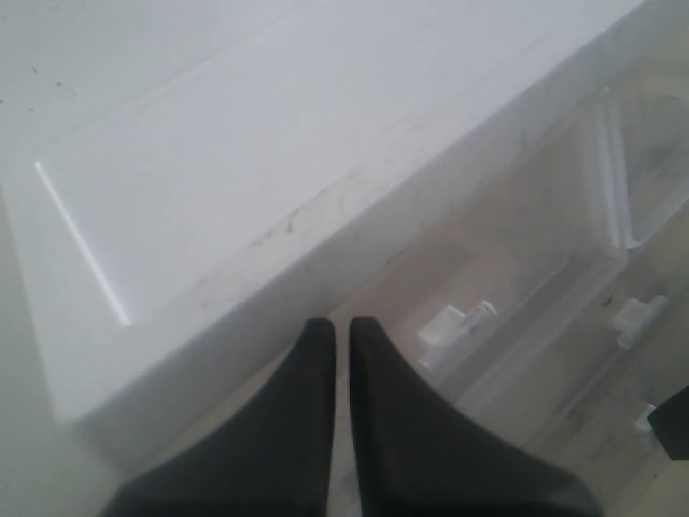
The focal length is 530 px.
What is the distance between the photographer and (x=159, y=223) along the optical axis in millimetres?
177

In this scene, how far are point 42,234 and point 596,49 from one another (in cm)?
19.3

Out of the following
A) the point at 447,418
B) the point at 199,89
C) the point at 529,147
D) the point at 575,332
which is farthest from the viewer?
the point at 199,89

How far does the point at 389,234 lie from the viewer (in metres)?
0.129

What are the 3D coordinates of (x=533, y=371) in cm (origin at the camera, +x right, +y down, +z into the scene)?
(7.1, 5.1, 19.9)

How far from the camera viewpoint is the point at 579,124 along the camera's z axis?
172 mm

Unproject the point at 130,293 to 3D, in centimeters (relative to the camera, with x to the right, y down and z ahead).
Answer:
(-5.7, 1.6, 14.2)

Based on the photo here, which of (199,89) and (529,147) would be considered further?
(199,89)

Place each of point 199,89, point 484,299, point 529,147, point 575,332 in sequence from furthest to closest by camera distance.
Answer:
point 199,89, point 575,332, point 484,299, point 529,147

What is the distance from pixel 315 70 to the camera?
24.9 centimetres

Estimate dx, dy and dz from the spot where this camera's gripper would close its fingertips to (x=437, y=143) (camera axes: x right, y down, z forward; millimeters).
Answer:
(23, -55, 16)

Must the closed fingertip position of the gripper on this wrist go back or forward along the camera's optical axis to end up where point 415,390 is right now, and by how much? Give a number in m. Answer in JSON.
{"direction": "back", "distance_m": 0.036}

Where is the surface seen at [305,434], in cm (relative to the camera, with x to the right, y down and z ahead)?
(-0.5, 2.6, 6.9)

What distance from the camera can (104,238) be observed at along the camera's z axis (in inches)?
6.99

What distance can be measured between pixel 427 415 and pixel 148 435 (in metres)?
0.063

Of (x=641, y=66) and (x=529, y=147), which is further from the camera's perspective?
(x=641, y=66)

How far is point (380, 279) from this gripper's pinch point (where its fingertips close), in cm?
3.6

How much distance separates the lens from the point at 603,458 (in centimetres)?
25.6

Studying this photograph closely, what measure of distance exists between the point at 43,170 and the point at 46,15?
0.084 metres

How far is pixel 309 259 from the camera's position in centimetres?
11.9

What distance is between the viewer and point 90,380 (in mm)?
107

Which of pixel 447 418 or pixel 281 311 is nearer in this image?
pixel 447 418

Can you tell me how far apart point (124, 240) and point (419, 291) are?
0.096 meters

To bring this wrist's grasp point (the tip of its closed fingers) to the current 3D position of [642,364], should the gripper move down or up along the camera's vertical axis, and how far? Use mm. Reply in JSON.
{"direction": "down", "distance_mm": 28}

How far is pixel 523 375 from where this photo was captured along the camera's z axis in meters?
0.196

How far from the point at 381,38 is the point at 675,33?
121mm

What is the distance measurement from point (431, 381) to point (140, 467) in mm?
86
